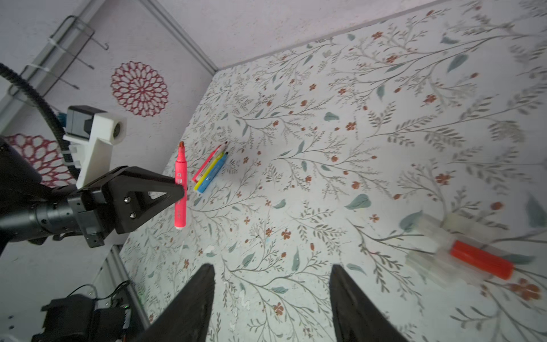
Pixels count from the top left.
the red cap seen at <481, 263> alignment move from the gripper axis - right: 0.19 m, down: 0.07 m
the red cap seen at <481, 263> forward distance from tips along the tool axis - 0.05 m
